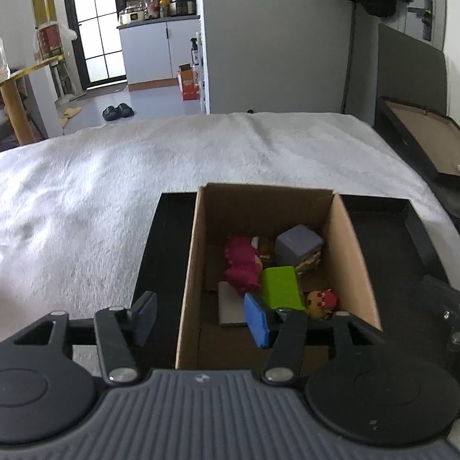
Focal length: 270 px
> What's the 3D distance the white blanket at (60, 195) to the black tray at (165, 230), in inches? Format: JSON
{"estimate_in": 9.9}
